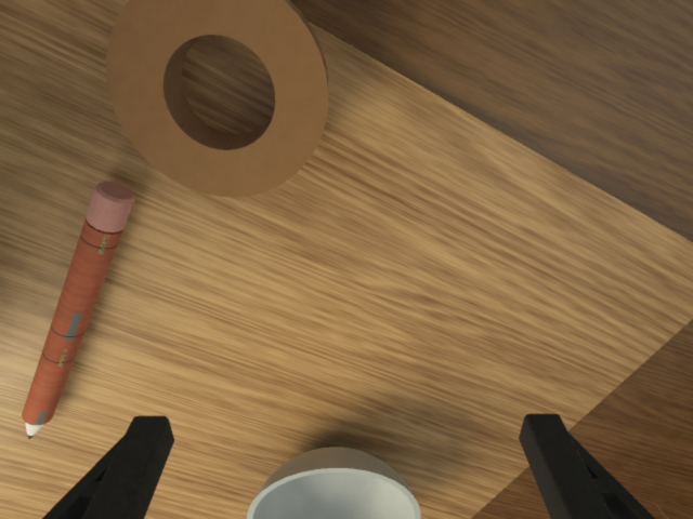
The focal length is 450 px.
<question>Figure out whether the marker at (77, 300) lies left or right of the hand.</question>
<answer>left</answer>
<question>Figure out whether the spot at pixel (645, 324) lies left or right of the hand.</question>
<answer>right</answer>
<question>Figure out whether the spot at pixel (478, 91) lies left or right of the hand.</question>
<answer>right</answer>
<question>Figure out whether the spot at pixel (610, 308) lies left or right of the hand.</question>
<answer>right</answer>
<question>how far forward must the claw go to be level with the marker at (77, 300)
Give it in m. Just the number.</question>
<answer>0.065</answer>
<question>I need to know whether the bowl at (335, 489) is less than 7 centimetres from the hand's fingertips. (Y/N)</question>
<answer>N</answer>
